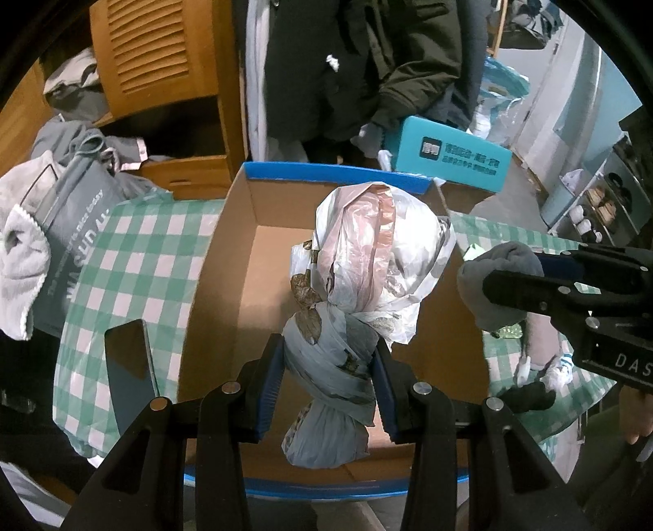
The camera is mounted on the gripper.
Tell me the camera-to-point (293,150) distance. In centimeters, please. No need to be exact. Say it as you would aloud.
seventy-one centimetres

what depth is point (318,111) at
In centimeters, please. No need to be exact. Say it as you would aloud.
forty-seven centimetres

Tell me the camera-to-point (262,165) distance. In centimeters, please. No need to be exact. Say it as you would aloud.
twenty-five centimetres

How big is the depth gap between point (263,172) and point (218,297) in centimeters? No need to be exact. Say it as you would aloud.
four centimetres

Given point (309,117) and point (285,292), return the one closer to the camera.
point (285,292)

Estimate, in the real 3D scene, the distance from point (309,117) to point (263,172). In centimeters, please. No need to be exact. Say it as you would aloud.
thirty-one centimetres

